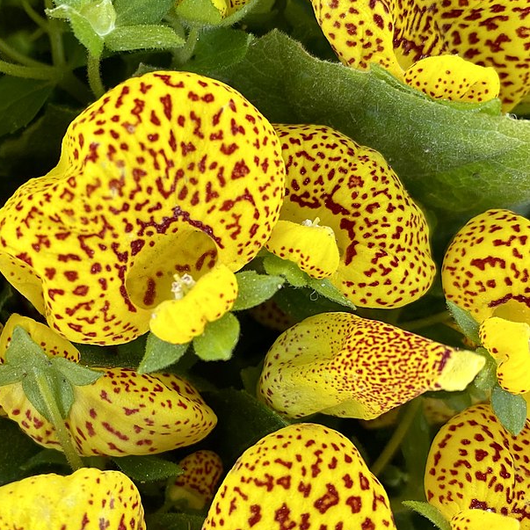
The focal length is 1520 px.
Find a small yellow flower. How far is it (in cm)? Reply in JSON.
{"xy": [357, 366], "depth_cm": 20.3}
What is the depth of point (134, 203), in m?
0.201
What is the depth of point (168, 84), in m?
0.199
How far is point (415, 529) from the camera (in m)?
0.245
